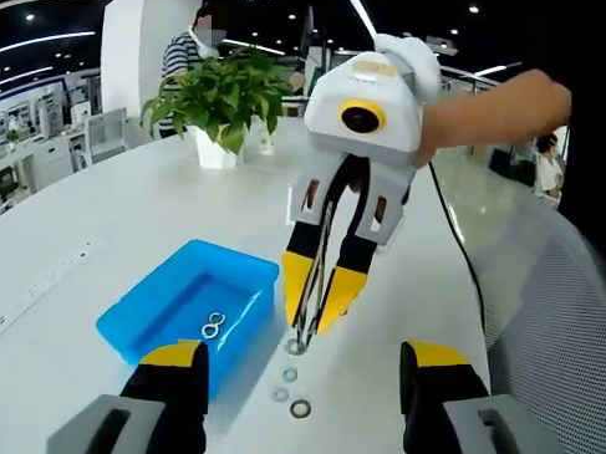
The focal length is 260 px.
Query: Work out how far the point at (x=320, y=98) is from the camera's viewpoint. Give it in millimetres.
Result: 139 millimetres
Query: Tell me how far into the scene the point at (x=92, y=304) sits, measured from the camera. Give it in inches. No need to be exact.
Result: 10 inches
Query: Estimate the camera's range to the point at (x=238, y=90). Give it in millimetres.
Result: 505 millimetres
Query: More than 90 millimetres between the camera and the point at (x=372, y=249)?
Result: Yes
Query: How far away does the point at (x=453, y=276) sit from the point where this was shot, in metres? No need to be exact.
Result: 0.35 metres
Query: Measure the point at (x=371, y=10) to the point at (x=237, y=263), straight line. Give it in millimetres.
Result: 5108 millimetres
